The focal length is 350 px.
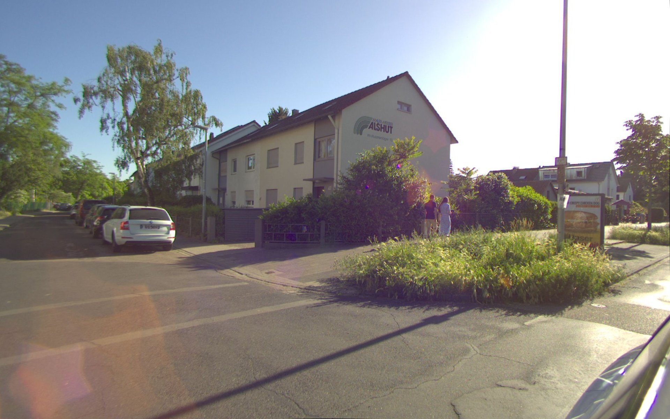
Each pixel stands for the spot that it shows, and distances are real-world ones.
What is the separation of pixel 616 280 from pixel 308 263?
22.4ft

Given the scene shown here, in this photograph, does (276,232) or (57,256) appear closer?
(57,256)

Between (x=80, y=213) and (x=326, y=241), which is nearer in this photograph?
(x=326, y=241)

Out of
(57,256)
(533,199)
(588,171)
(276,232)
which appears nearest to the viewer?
(57,256)

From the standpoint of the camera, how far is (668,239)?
1659 cm

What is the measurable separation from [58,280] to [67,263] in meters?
2.34

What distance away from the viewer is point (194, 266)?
28.7 ft

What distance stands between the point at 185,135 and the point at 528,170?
69156 mm

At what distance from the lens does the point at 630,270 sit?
8.25m

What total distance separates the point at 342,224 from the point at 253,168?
16.8 metres

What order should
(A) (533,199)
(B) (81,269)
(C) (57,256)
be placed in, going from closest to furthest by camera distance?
(B) (81,269) → (C) (57,256) → (A) (533,199)

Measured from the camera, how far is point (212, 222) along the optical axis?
14020mm

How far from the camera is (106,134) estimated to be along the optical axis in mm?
24652

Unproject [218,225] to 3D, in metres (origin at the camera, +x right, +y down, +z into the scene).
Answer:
(-4.68, 0.78, 14.50)

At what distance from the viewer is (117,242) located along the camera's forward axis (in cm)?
1067

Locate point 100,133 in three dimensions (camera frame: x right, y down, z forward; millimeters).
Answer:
(-16329, -4880, 24553)

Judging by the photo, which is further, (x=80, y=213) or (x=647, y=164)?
(x=80, y=213)

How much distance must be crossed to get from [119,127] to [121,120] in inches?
40.5

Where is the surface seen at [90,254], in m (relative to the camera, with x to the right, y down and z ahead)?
(-7.04, 1.37, 10.14)

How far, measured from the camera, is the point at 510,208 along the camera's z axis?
20.1 m

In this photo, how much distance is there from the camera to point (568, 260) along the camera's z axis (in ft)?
21.9

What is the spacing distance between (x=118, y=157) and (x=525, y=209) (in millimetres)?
27693

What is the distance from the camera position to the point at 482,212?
18004mm
